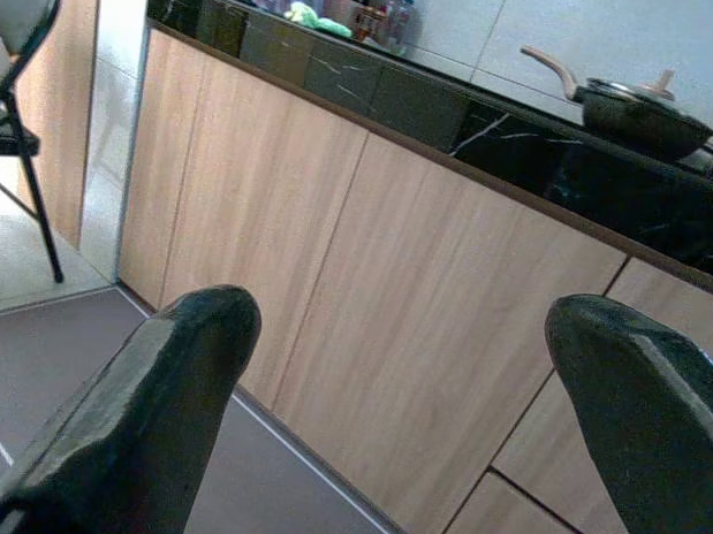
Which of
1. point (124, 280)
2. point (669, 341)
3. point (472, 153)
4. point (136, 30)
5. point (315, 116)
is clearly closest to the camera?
point (669, 341)

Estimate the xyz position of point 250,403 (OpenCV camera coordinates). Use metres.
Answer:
(-0.244, 0.313, 1.070)

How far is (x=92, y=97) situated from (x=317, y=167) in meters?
0.72

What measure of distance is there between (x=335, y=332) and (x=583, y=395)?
31.75 inches

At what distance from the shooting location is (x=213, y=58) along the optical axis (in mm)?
921

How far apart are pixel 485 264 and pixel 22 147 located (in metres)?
1.04

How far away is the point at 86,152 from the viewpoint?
123.1 centimetres

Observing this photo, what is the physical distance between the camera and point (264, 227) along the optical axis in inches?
36.78

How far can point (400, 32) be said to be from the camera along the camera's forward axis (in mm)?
1143

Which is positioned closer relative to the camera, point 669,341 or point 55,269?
point 669,341

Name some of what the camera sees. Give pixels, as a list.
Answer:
- pan (635, 105)

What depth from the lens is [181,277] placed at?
1.13m

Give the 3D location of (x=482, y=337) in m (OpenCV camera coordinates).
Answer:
(0.193, 0.109, 0.716)

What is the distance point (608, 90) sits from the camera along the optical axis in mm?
658

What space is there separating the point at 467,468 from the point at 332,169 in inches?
22.06

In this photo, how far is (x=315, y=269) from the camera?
2.895 feet

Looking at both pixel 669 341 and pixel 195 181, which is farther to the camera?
pixel 195 181

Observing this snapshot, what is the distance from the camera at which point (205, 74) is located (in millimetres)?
944
